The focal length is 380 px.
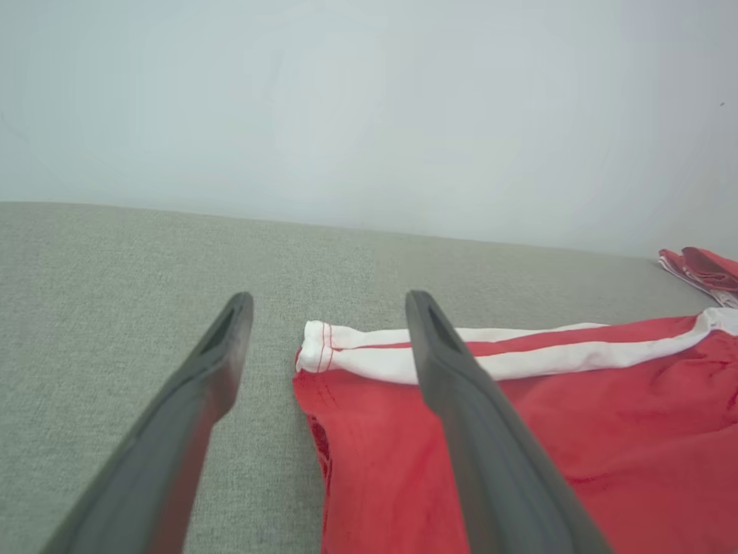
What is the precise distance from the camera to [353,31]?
0.458m

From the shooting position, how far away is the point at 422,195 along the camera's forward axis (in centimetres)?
60.1

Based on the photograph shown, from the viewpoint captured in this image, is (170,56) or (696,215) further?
(696,215)

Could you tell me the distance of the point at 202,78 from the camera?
0.442m

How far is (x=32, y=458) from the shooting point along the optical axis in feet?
0.491

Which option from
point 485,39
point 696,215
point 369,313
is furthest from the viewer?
point 696,215

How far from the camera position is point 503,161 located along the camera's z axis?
598 mm

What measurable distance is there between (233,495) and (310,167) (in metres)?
0.457

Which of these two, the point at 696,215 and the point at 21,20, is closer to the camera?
the point at 21,20

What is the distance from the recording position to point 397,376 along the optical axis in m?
0.213

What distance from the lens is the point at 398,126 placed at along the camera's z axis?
533 millimetres

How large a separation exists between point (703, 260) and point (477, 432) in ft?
1.938

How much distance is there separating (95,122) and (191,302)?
355mm

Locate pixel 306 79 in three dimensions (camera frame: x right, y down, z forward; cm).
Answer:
(-7.9, -25.0, 47.4)

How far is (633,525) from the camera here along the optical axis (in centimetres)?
18.2

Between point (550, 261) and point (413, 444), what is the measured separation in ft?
1.160

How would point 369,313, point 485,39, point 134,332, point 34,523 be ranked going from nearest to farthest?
point 34,523, point 134,332, point 369,313, point 485,39

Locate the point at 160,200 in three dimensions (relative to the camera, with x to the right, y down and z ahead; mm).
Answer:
(-298, -111, 507)

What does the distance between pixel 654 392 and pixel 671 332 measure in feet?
0.201

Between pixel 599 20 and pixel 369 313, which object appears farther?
pixel 599 20

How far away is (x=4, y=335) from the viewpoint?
195 millimetres

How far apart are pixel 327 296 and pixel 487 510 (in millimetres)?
240

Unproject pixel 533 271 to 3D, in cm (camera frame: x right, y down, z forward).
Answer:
(18.1, -0.5, 43.5)
